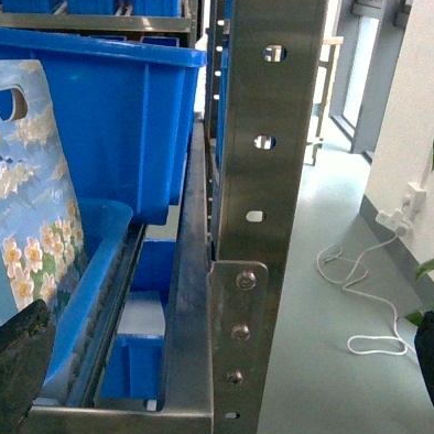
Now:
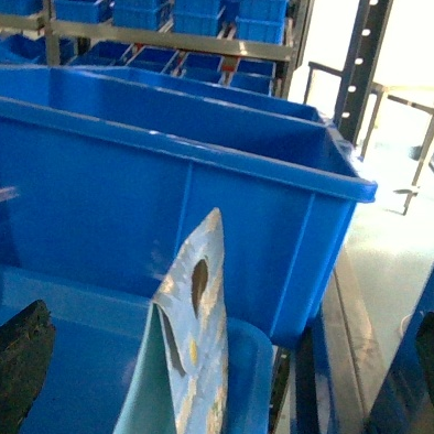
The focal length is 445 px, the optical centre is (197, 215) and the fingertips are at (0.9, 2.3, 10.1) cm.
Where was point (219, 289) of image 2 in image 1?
[51, 133]
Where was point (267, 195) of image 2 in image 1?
[108, 75]
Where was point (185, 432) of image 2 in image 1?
out of view
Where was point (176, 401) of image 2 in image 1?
out of view
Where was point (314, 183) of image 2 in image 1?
[144, 54]
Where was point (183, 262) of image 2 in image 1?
out of view
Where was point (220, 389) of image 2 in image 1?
[67, 224]
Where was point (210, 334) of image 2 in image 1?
[40, 162]
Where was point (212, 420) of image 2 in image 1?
[52, 238]
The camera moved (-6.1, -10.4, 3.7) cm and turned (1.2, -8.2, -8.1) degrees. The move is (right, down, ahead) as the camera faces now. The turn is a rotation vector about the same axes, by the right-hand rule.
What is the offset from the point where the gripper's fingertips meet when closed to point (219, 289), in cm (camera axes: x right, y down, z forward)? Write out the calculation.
Match in image 1: (51, 133)
Lens distortion: small
Without the rotation = (51, 133) rotated by (-1.2, 8.2, 8.1) degrees = (131, 131)
Disparity in y = 131 - 289 = -158 px
Pixels from centre = 131 - 215 = -84 px
Depth = (focal length · move down - pixels from centre · move ahead) / disparity = (445 · (-10.4) - (-84) · 3.7) / (-158) = (-4628 - (-310.8)) / (-158) = -4317.2 / (-158) = 27.3 cm
Right of the camera = (x - centre x) · depth / focal length = (219 - 197) · 27.3 / 445 = 1.3 cm
Down from the camera = (y - centre y) · depth / focal length = (289 - 215) · 27.3 / 445 = 4.5 cm
Offset = (right, down, depth) - fingertips = (1.3, 4.5, 27.3) - (0.9, 2.3, 10.1) = (0.4, 2.2, 17.2) cm
Between the fingers? no
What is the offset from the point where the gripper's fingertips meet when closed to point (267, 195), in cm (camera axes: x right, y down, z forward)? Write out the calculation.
Match in image 1: (108, 75)
Lens distortion: small
Without the rotation = (108, 75) rotated by (-1.2, 8.2, 8.1) degrees = (192, 81)
Disparity in y = 81 - 195 = -114 px
Pixels from centre = 81 - 215 = -134 px
Depth = (focal length · move down - pixels from centre · move ahead) / disparity = (445 · (-10.4) - (-134) · 3.7) / (-114) = (-4628 - (-495.8)) / (-114) = -4132.2 / (-114) = 36.2 cm
Right of the camera = (x - centre x) · depth / focal length = (267 - 197) · 36.2 / 445 = 5.7 cm
Down from the camera = (y - centre y) · depth / focal length = (195 - 215) · 36.2 / 445 = -1.6 cm
Offset = (right, down, depth) - fingertips = (5.7, -1.6, 36.2) - (0.9, 2.3, 10.1) = (4.8, -3.9, 26.1) cm
Between the fingers? no
